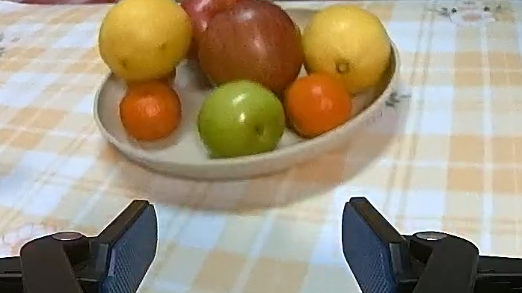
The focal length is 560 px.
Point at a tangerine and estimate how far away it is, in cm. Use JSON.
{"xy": [151, 108], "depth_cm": 33.5}
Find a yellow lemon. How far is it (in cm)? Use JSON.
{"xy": [146, 27], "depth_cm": 33.3}
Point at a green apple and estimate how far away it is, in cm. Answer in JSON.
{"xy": [242, 118], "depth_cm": 28.8}
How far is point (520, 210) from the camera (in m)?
0.24
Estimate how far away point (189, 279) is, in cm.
24.6
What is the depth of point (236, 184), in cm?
30.3
